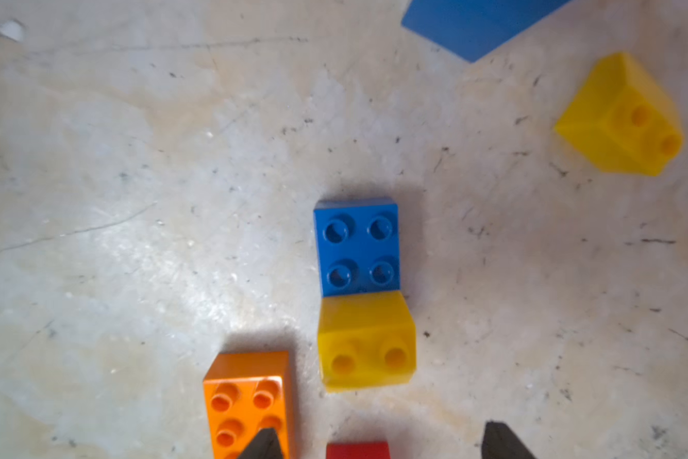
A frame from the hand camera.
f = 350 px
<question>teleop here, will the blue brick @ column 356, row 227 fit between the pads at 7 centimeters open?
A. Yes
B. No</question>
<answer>A.</answer>
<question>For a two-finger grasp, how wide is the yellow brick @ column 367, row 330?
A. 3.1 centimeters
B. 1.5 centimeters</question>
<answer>A.</answer>
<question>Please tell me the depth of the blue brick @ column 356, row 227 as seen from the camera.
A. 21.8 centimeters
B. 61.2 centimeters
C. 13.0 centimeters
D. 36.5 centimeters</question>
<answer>C.</answer>
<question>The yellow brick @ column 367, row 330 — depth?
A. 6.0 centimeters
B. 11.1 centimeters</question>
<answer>B.</answer>
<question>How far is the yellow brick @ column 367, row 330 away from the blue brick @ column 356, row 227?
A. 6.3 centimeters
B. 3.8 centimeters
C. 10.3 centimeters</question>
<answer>B.</answer>
